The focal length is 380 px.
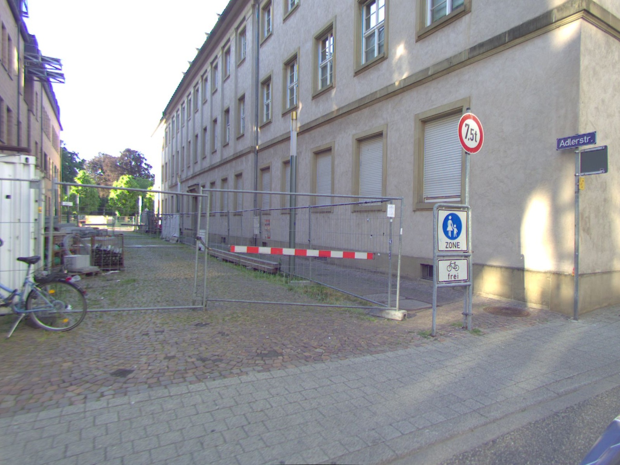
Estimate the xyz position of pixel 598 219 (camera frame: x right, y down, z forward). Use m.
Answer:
(5.19, -0.22, 6.81)

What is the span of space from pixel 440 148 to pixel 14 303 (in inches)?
344

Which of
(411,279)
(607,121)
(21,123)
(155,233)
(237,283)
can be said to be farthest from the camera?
(155,233)

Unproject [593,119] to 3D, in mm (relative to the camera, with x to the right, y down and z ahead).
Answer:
(4949, -1901, 6602)

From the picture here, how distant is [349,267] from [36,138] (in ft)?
100

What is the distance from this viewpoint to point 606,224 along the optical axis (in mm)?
6954

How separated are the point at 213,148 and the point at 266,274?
18457 millimetres

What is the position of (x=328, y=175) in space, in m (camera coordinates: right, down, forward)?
(0.68, -2.00, 13.96)

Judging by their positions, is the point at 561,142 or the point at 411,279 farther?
the point at 411,279

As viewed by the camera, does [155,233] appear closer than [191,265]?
No

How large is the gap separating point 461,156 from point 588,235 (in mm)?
3103

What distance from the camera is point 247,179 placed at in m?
20.3

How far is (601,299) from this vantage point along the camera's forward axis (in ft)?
22.8

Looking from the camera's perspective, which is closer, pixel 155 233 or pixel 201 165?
pixel 201 165

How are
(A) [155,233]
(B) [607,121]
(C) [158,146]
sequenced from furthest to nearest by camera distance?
(C) [158,146] > (A) [155,233] > (B) [607,121]

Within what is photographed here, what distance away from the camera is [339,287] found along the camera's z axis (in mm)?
9245

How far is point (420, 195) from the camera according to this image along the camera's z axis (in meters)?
9.75

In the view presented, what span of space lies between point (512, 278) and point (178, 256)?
472 inches

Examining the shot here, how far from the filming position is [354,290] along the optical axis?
8.73 meters

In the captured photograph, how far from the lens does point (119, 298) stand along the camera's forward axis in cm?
693

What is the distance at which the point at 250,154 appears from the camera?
19.9 meters

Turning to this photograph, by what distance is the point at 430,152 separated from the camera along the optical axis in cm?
965

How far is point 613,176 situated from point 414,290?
14.3ft
